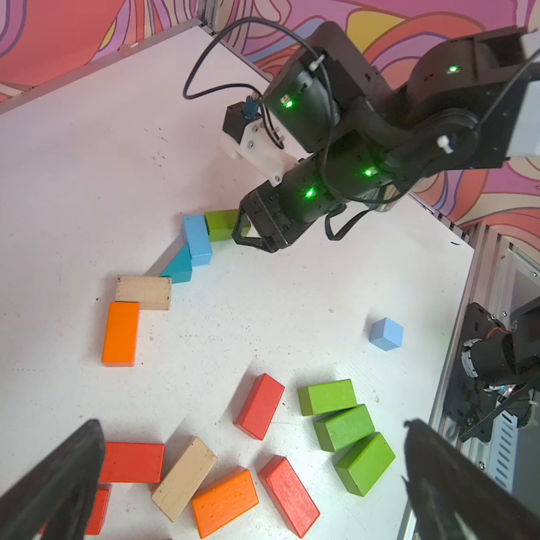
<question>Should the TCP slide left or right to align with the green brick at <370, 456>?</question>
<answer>right</answer>
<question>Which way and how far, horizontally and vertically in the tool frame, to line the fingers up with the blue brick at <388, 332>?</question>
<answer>18.7 centimeters right; 17.3 centimeters down</answer>
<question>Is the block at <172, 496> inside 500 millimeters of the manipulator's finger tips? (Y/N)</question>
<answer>Y</answer>
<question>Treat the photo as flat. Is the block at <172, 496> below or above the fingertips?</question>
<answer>below</answer>
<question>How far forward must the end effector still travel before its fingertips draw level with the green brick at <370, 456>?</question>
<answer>14.6 centimeters</answer>
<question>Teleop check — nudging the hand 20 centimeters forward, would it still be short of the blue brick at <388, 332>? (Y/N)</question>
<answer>Y</answer>
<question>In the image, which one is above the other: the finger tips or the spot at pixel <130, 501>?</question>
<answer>the finger tips</answer>
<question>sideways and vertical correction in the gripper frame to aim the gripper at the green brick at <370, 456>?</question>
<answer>13.3 centimeters right; 24.1 centimeters down</answer>
